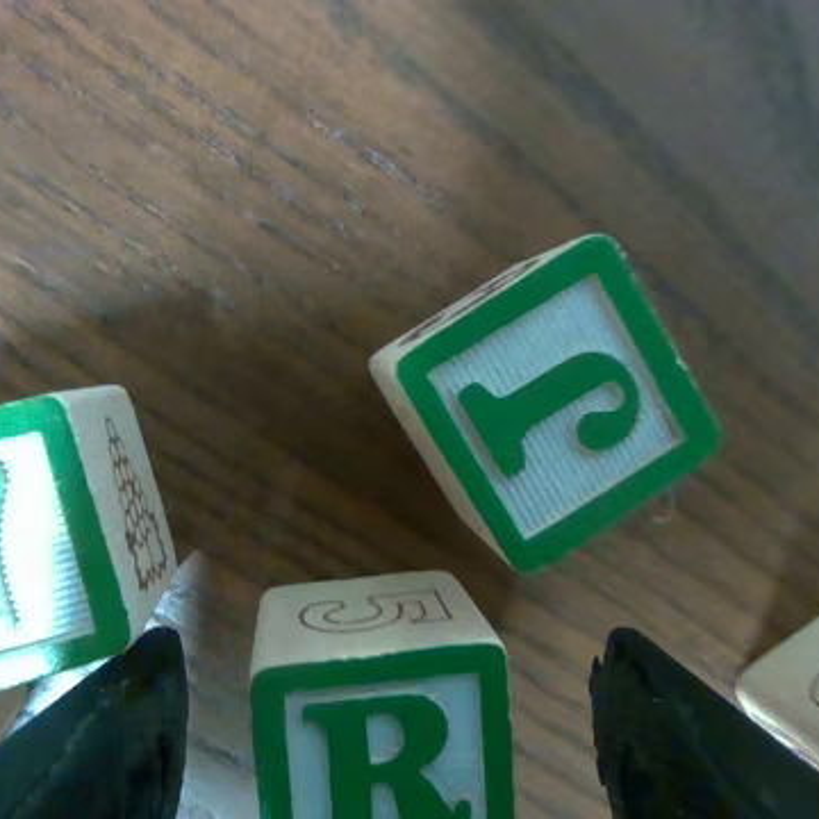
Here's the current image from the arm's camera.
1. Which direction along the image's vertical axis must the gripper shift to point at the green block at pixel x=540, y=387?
up
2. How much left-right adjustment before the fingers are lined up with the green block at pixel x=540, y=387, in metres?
0.018 right
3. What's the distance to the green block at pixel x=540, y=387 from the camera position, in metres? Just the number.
0.084
